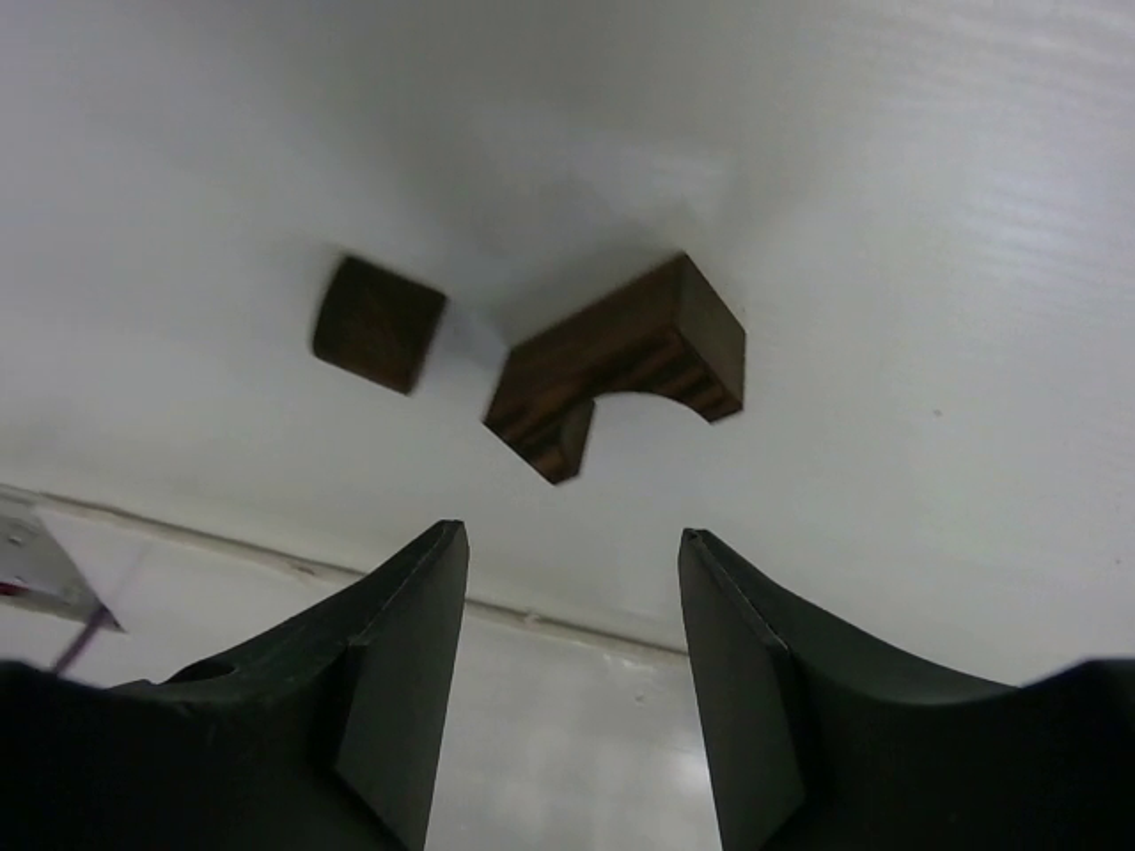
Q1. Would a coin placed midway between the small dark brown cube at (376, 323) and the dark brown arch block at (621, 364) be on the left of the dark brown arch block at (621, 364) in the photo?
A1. yes

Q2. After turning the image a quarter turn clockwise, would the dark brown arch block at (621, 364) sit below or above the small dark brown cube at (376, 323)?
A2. below

